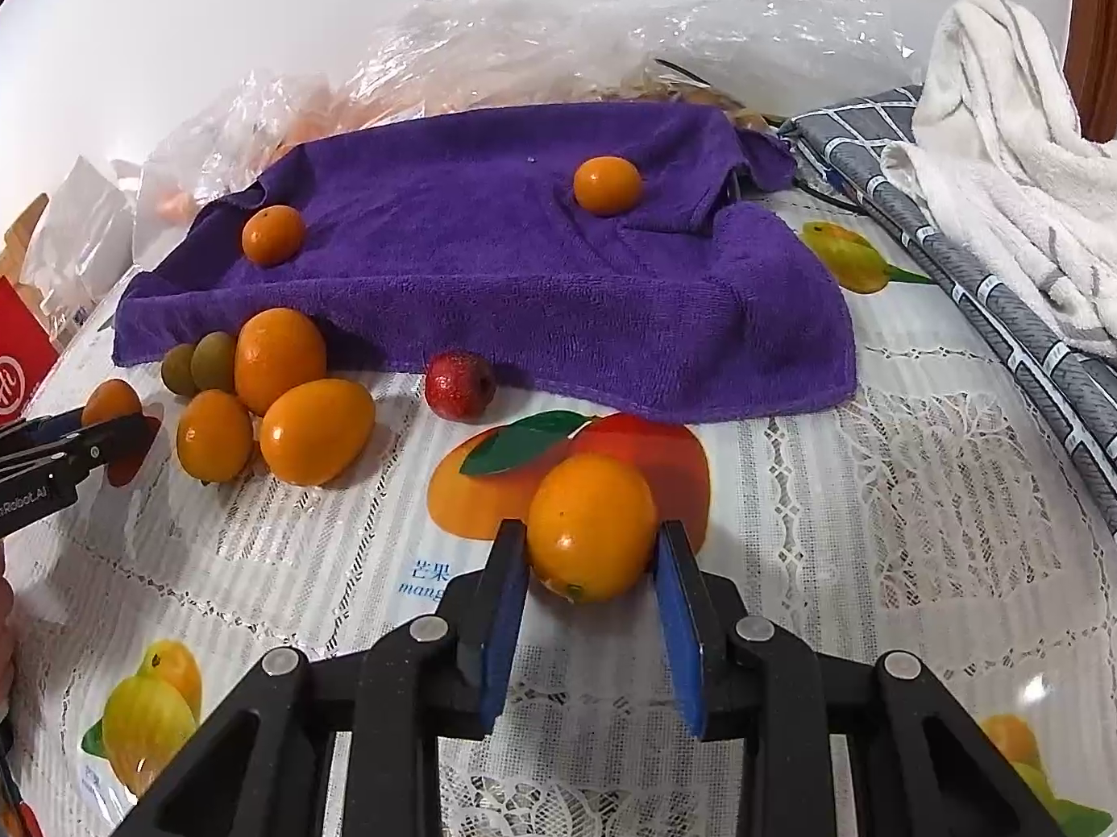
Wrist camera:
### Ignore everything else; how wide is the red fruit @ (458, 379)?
0.023 meters

